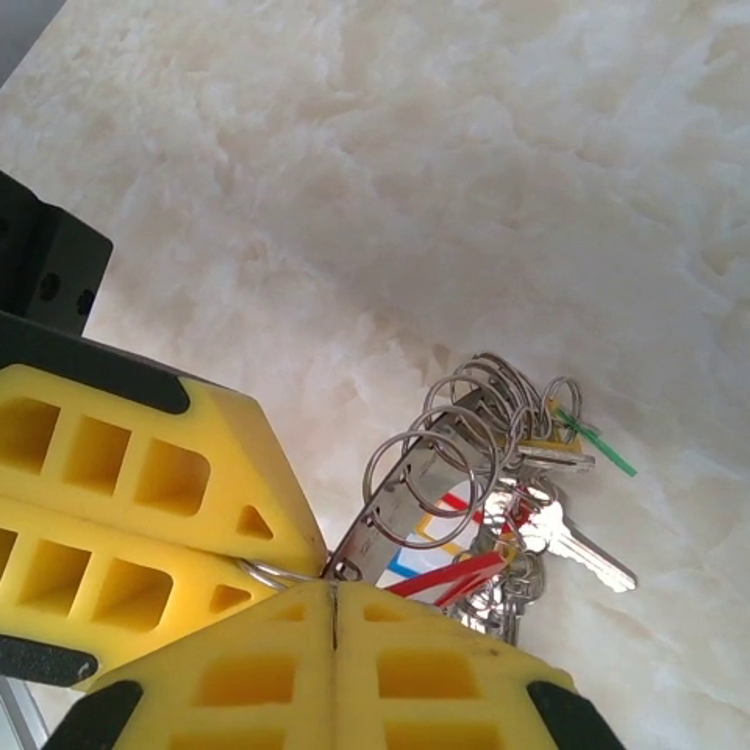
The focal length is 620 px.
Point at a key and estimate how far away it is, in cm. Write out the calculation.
Position in the image: (550, 532)
Endpoints: (532, 515), (609, 588)
Apparent size = √((609 − 532)² + (588 − 515)²) = 106 px
Actual size ≈ 3.8 cm
Depth = focal length × actual size ÷ apparent size = 620 × 3.8 ÷ 106 = 22.2 cm
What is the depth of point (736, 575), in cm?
21.1
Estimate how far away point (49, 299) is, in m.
0.14
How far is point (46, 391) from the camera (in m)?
0.09
